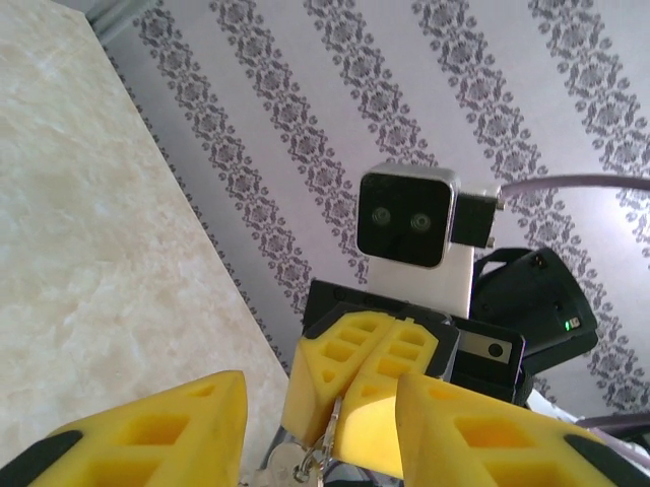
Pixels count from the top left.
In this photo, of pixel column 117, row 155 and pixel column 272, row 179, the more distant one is pixel column 272, row 179.
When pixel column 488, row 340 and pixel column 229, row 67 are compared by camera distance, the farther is pixel column 229, row 67.
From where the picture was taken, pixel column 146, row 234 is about 52.8 centimetres away.
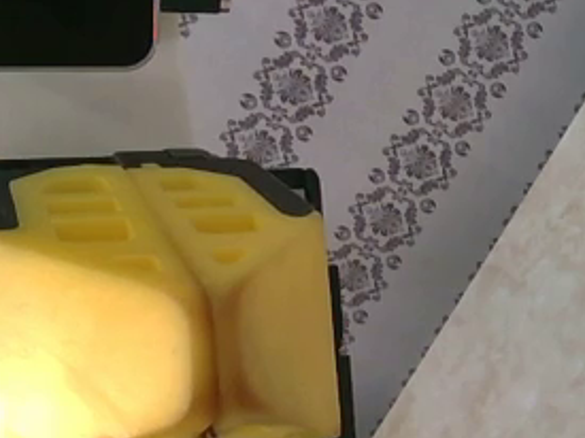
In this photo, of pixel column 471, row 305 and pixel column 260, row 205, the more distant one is pixel column 471, row 305.
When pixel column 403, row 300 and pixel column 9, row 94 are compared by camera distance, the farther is pixel column 403, row 300.
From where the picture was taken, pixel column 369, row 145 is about 75.6 centimetres away.
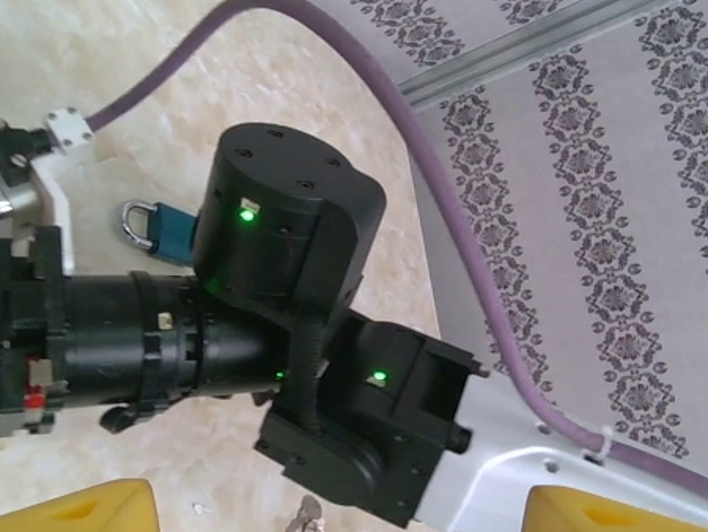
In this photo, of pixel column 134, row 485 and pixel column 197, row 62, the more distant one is pixel column 197, row 62.
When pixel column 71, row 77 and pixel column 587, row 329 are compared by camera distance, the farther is pixel column 587, row 329.
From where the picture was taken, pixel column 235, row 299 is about 24.9 centimetres away.
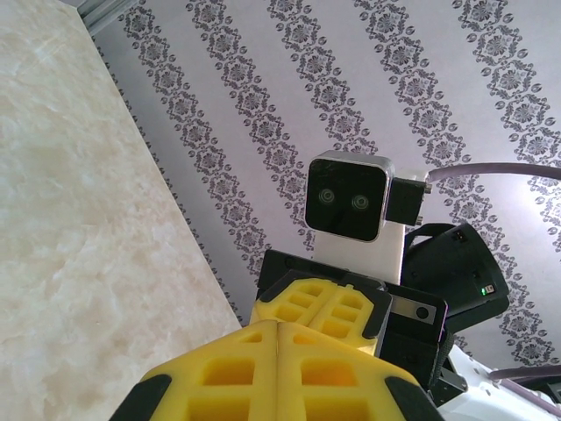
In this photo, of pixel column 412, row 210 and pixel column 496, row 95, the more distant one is pixel column 496, row 95.
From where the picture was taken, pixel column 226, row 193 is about 70.6 centimetres away.
